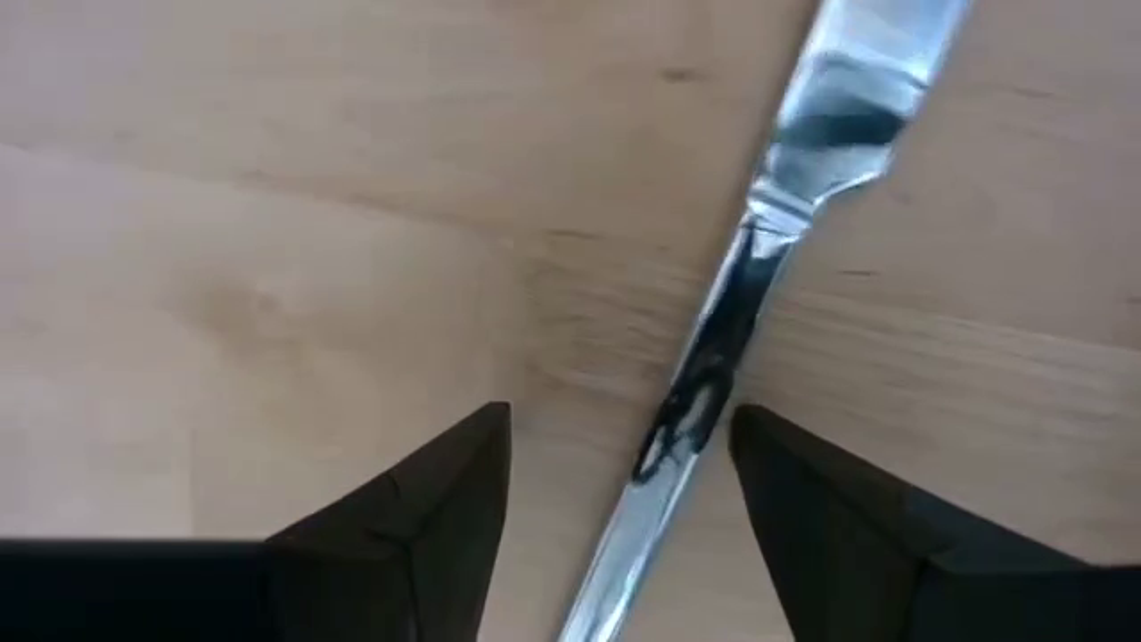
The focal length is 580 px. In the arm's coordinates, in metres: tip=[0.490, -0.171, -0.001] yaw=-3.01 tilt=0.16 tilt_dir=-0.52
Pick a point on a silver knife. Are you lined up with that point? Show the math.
Silver knife: pixel (715, 364)
Going straight down, the gripper lands at: (627, 420)
Gap right in the picture ≈ 0.015 m
Gap up in the picture ≈ 0.012 m
Picture right, in the arm's axes = (cos(yaw), sin(yaw)) = (cos(-3.01), sin(-3.01)) = (-0.991, -0.131)
Picture up, in the arm's axes = (-sin(yaw), cos(yaw)) = (0.131, -0.991)
Move = gap right × picture right + gap up × picture up = 0.015 × (-0.991, -0.131) + 0.012 × (0.131, -0.991) = (-0.013, -0.014) m
New position = tip + move = (0.490, -0.171) + (-0.013, -0.014) = (0.477, -0.185) m
Distance to move = √((-0.013)² + (-0.014)²) = 0.019 m
Lined up (within 0.02 m)? 0.019 < 0.02, so yes
